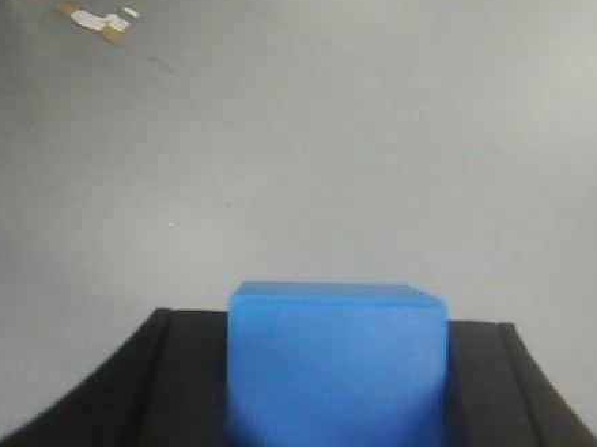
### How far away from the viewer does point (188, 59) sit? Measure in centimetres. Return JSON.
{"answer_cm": 152.7}

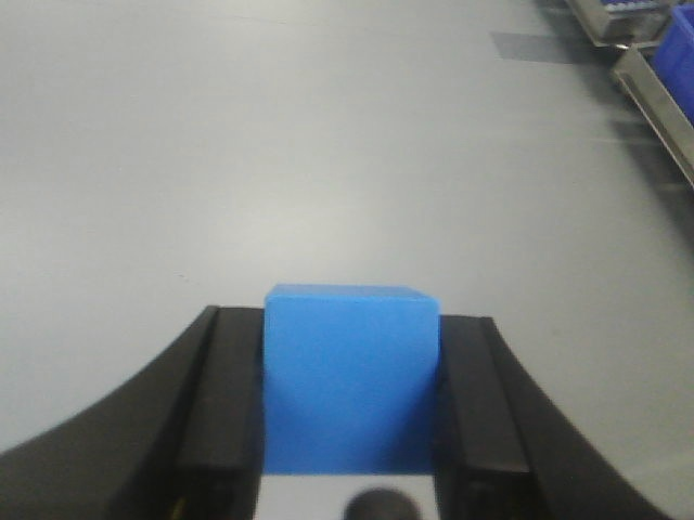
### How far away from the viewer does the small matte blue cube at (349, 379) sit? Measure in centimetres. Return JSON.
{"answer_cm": 11.2}

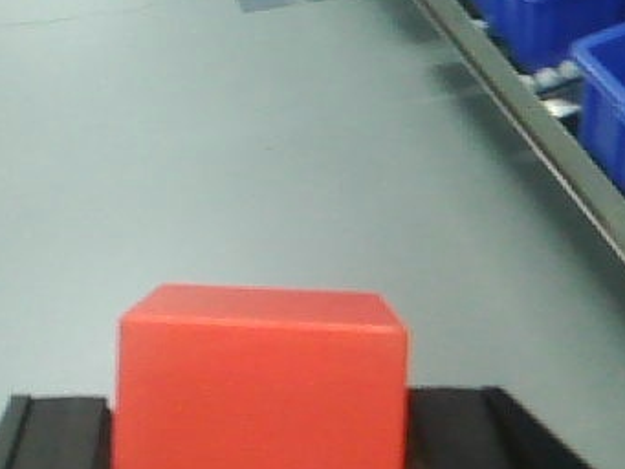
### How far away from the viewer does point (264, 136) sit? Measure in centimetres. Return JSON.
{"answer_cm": 156.7}

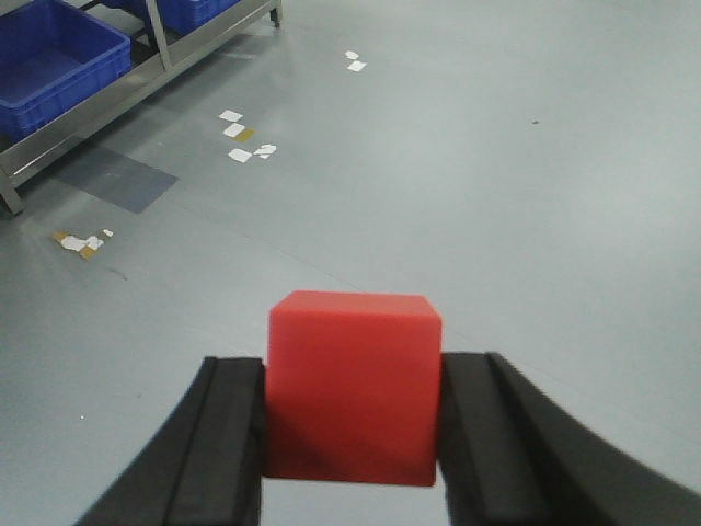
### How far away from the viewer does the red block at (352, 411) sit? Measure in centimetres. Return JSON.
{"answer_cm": 12.5}

